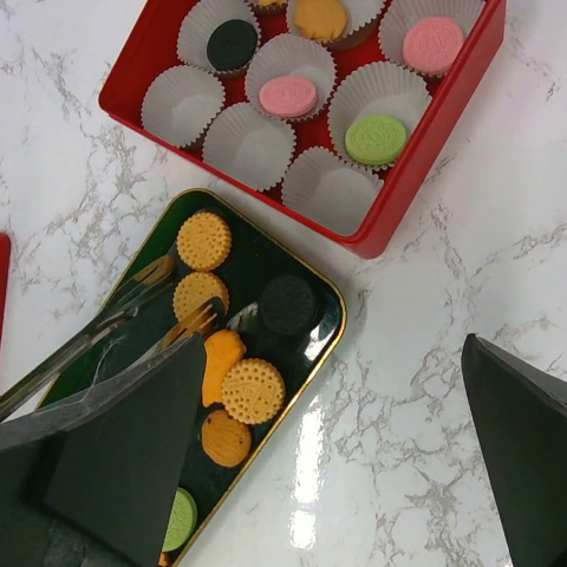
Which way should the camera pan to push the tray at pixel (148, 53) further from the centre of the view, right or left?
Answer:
right
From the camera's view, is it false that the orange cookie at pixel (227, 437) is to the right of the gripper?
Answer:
yes
